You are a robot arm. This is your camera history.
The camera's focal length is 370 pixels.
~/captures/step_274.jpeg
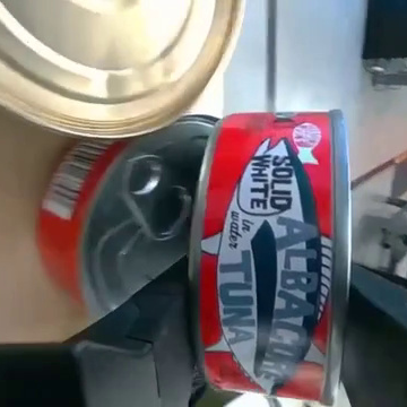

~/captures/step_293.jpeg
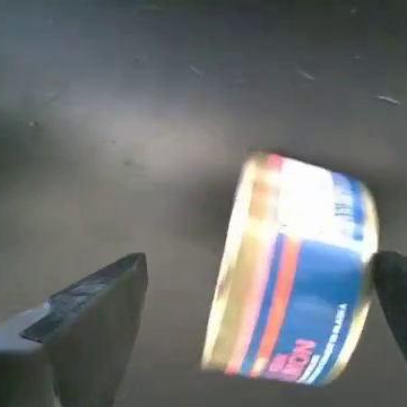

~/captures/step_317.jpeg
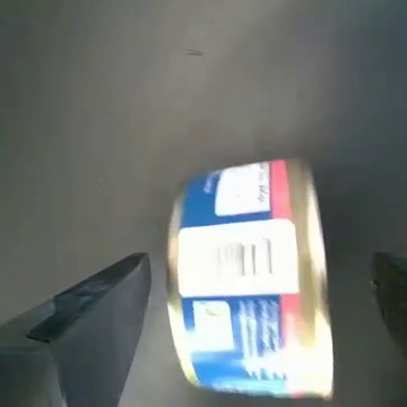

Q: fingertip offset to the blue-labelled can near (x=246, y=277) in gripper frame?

Left 0.2 inches, then down 0.1 inches, then back 0.1 inches

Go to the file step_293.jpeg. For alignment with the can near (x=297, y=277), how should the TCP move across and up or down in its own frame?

Right 0.4 inches, then down 0.0 inches

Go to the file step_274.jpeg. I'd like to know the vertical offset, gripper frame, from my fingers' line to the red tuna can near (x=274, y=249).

Up 0.7 inches

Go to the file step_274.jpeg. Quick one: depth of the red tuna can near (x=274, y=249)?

About 3.1 inches

